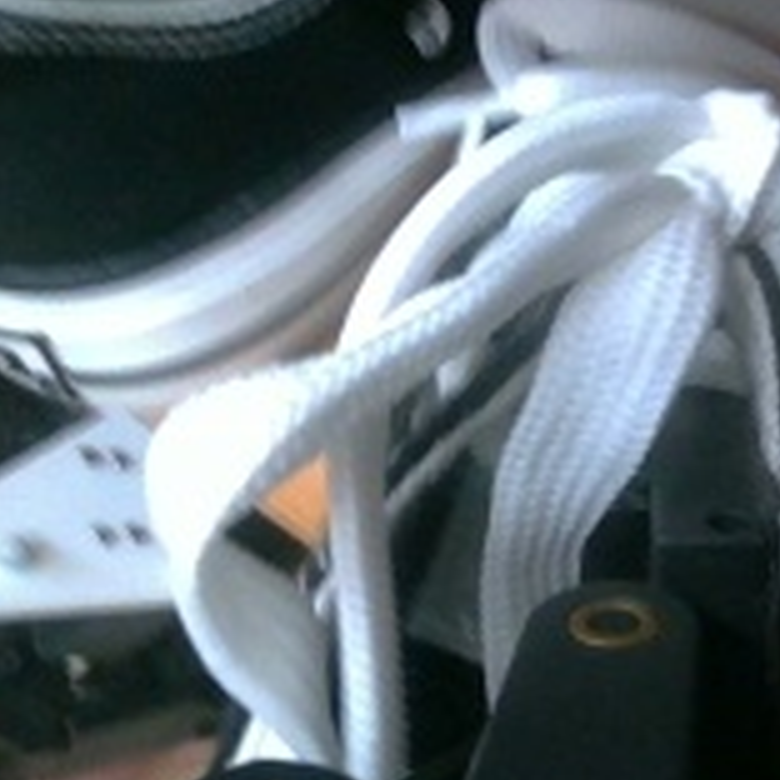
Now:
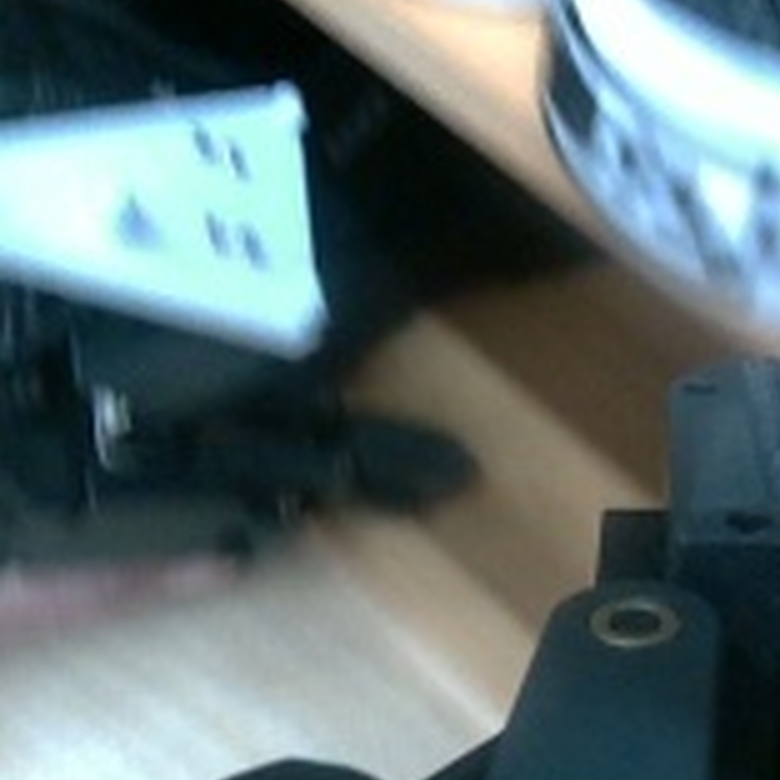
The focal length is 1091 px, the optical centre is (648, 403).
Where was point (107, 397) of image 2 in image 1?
[70, 652]
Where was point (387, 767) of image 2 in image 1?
out of view
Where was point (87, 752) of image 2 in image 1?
out of view
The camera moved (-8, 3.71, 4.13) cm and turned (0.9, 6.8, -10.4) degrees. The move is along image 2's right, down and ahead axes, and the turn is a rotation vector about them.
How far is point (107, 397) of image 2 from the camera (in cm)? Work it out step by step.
In image 1: (70, 652)
Lens distortion: small
Without the rotation = (70, 652) rotated by (-0.9, -6.8, 10.4) degrees = (-151, 560)
Disparity in x = -151 - 107 = -258 px
Pixels from centre = -151 - 648 = -799 px
Depth = (focal length * move right - pixels from centre * move ahead) / disparity = (1091 * (-8) - (-799) * 4.13) / (-258) = (-8728 - (-3299.87)) / (-258) = -5428.13 / (-258) = 21.0 cm
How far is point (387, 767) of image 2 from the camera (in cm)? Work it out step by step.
In image 1: out of view, so can't triangulate
Depth: about 27.3 cm
